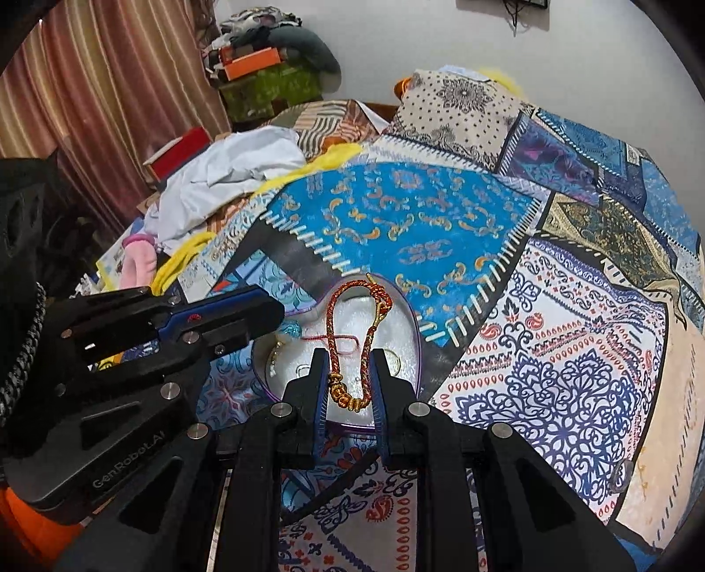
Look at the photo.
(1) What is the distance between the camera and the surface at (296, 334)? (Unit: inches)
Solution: 6.5 in
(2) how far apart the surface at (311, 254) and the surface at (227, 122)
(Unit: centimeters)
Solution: 169.6 cm
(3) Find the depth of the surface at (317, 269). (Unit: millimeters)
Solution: 211 mm
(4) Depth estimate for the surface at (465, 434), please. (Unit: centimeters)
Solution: 6.8 cm
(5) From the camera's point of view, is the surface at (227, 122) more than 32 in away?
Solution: yes
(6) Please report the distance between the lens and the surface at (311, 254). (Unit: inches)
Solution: 8.5 in
